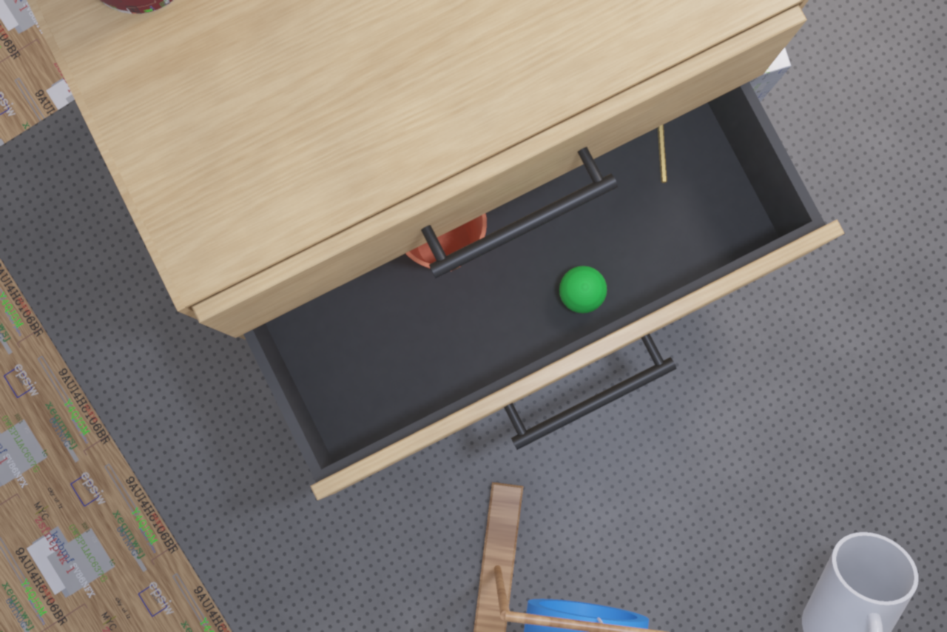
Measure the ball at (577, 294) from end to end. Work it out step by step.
True size ≈ 3.9 cm
Endpoints: (566, 306), (599, 273)
Size in pixels = √((599 - 566)² + (306 - 273)²) = 47 px
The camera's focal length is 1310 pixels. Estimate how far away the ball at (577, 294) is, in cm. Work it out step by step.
Depth = focal length · true size / size in pixels = 1310 · 3.9 / 47 = 108.7 cm
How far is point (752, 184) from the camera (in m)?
1.13
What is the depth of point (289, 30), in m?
0.86
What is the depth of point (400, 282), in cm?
112.1
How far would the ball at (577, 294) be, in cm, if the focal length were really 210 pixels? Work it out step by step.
Depth = focal length · true size / size in pixels = 210 · 3.9 / 47 = 17.4 cm
